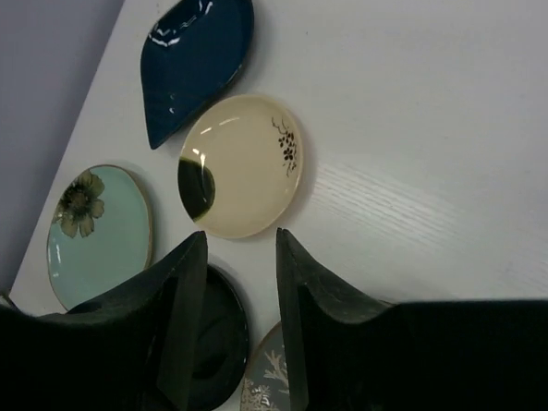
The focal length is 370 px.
* **end effector tip to the pale green plate @ <99, 242> distance:** 38.1 cm.
* **Euclidean distance to the cream plate @ <240, 163> from fingertips:** 23.8 cm.
* **the blue plate @ <195, 50> horizontal side vs hand:** Left.
* **approach-axis distance from the fingertips to the blue plate @ <195, 50>:** 32.2 cm.
